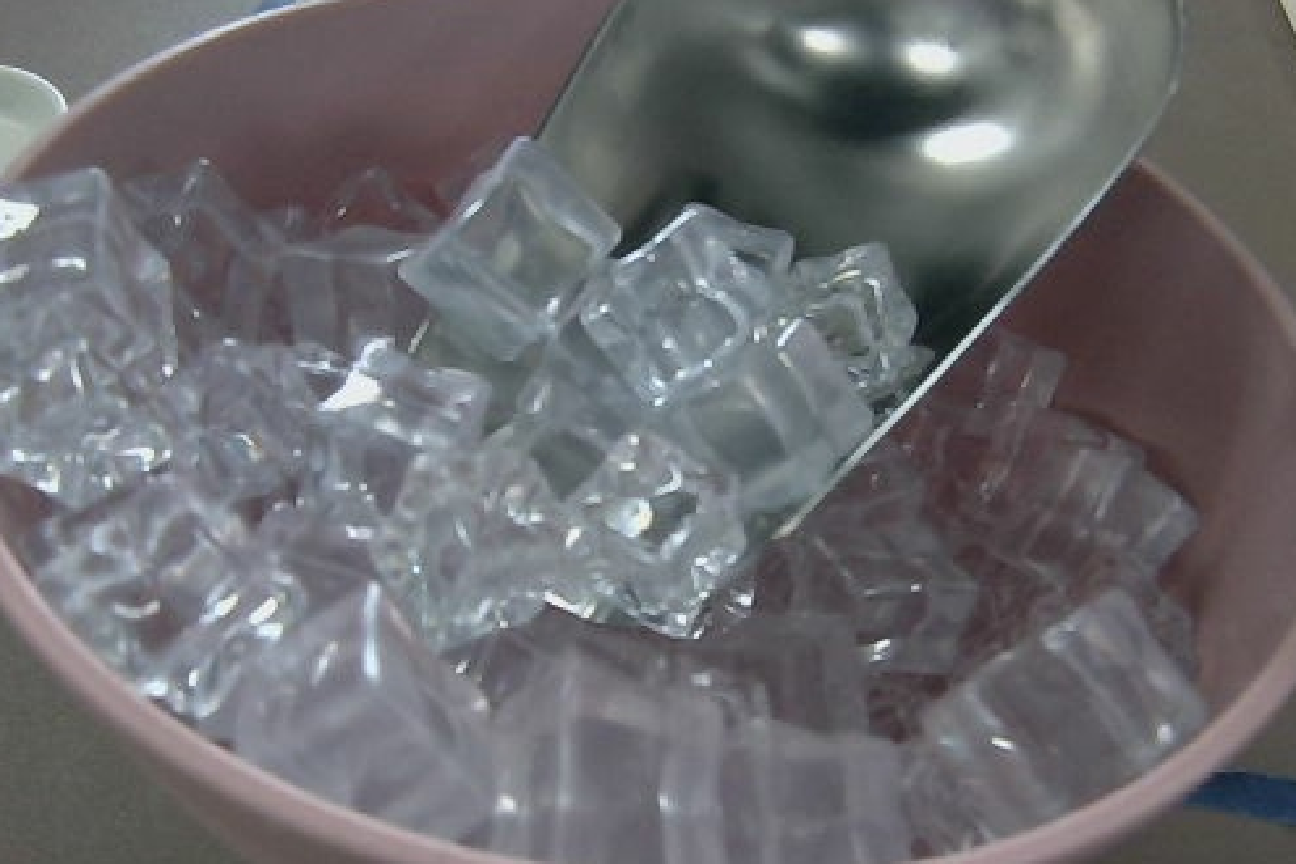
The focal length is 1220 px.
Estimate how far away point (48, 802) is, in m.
0.226
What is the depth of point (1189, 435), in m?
0.209
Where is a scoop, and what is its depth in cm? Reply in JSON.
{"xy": [909, 51], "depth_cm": 21.4}
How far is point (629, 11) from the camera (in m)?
0.223
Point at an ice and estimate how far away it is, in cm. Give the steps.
Position in the image: (504, 268)
Edges: (448, 322), (580, 190)
Span in the image = √((580 − 448)² + (322 − 190)²) = 187 px
Real span ≈ 3.2 cm
Distance from the camera = focal length × real span ÷ span in the image = 1220 × 3.2 ÷ 187 = 20.9 cm
